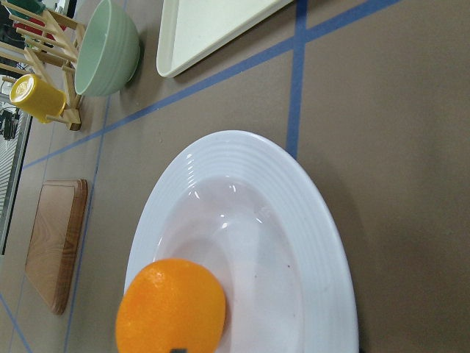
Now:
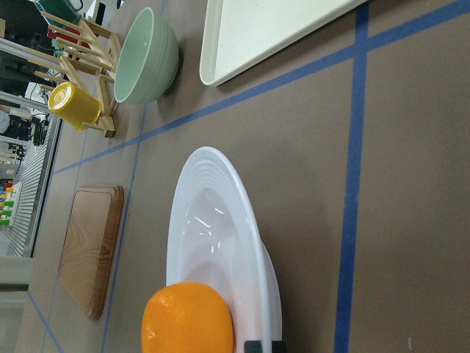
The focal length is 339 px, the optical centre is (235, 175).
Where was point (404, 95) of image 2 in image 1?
[334, 85]
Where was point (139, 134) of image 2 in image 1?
[103, 126]
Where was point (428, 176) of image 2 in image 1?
[352, 162]
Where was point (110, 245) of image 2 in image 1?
[74, 239]
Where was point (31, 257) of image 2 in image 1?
[2, 254]
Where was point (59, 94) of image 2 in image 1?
[21, 86]
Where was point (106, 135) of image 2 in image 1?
[72, 128]
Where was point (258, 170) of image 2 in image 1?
hidden
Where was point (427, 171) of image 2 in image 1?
[352, 157]
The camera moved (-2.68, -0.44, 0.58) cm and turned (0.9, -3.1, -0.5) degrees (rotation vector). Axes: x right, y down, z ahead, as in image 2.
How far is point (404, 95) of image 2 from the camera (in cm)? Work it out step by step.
Same point in image 1: (334, 85)
Lens distortion: small
With the camera's turn undone = (334, 85) rotated by (-0.9, 3.1, 0.5) degrees = (355, 90)
Disparity in x = 355 - 404 = -49 px
Pixels from centre = 355 - 235 = 120 px
Depth = (focal length · move right - pixels from centre · move ahead) / disparity = (339 · (-2.68) - 120 · 0.58) / (-49) = (-908.52 - 69.6) / (-49) = -978.12 / (-49) = 20.0 cm
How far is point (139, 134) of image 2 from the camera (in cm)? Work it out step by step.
Same point in image 1: (103, 126)
Lens distortion: small
With the camera's turn undone = (103, 126) rotated by (-0.9, 3.1, 0.5) degrees = (124, 131)
Disparity in x = 124 - 139 = -15 px
Pixels from centre = 124 - 235 = -111 px
Depth = (focal length · move right - pixels from centre · move ahead) / disparity = (339 · (-2.68) - (-111) · 0.58) / (-15) = (-908.52 - (-64.38)) / (-15) = -844.14 / (-15) = 56.3 cm
